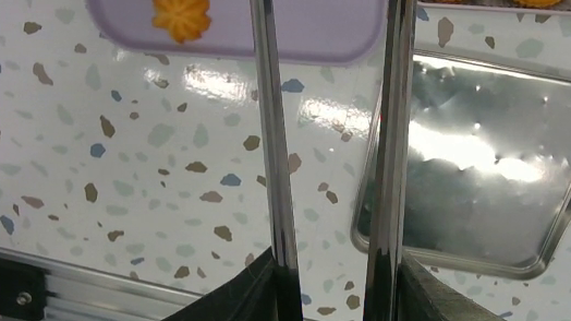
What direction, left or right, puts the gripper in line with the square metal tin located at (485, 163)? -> To bring the tool in line with the square metal tin located at (485, 163), nudge it right.
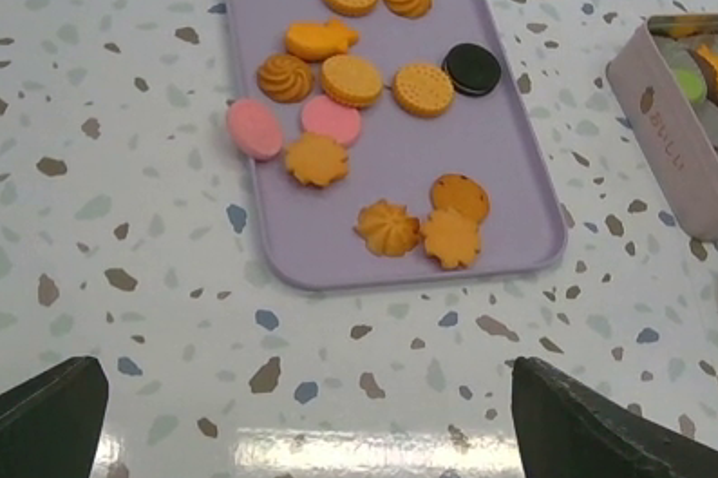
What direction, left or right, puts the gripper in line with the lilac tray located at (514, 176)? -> To bring the tool in line with the lilac tray located at (514, 176), nudge it right.
